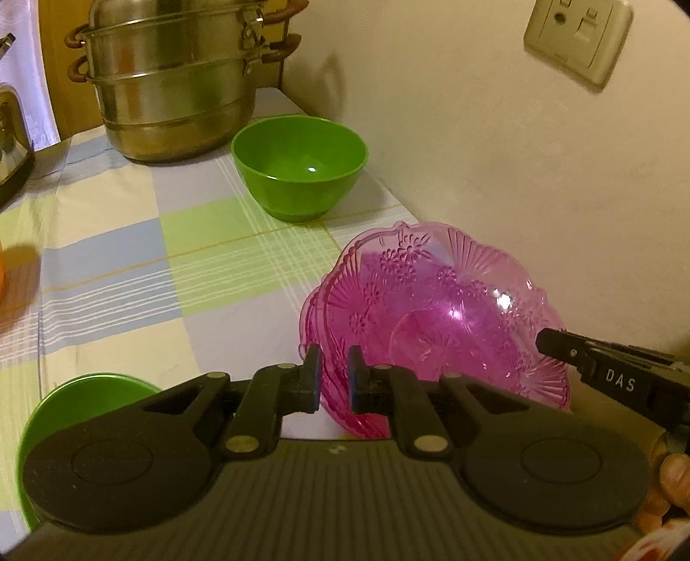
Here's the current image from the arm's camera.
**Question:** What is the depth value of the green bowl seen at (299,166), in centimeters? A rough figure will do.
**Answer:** 40

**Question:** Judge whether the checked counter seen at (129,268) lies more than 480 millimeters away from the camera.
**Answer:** nope

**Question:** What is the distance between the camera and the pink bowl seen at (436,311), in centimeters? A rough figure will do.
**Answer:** 26

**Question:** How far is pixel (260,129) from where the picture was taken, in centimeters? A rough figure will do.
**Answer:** 35

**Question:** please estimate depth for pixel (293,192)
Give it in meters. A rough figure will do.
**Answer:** 0.30

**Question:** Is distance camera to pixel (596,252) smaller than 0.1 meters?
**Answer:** nope

